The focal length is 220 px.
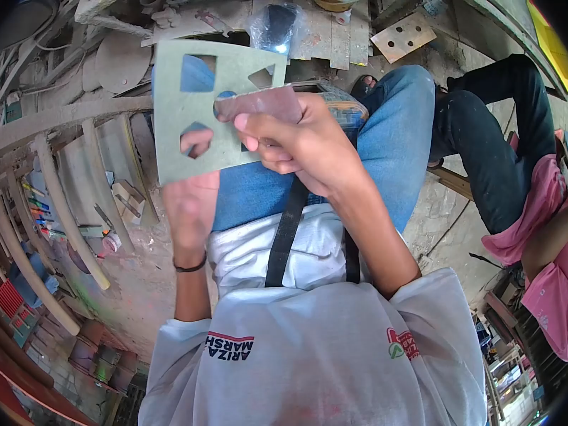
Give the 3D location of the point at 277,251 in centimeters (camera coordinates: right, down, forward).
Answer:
(-0.9, 4.9, 27.4)

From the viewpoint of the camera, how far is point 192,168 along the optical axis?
0.178m

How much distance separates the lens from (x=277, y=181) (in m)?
0.299

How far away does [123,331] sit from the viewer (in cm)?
166.6

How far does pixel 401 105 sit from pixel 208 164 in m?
0.317

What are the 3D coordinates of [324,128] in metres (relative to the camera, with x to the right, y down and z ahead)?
(0.032, -0.065, 0.157)

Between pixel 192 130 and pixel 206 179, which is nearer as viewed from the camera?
pixel 192 130

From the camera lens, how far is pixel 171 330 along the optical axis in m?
0.267

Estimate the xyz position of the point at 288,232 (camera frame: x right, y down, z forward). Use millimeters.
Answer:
(6, 25, 278)

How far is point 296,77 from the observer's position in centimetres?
71.5

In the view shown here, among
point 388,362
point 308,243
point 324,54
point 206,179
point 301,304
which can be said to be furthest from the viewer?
point 324,54

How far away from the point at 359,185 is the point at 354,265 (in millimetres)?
157

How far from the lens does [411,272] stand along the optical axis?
0.785 ft

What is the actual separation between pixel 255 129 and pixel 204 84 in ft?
0.197

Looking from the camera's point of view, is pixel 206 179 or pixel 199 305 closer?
pixel 206 179

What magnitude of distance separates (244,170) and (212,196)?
0.233 feet

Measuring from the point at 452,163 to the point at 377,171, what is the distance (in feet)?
2.931

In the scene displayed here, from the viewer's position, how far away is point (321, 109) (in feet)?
0.526

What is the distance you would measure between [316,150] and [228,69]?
106 mm

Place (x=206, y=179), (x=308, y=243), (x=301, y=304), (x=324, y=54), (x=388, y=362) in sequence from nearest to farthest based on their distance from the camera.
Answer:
(x=388, y=362) < (x=206, y=179) < (x=301, y=304) < (x=308, y=243) < (x=324, y=54)

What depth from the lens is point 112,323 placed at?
1.645m

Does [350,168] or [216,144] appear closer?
[350,168]

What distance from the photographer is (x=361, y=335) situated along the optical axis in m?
0.193
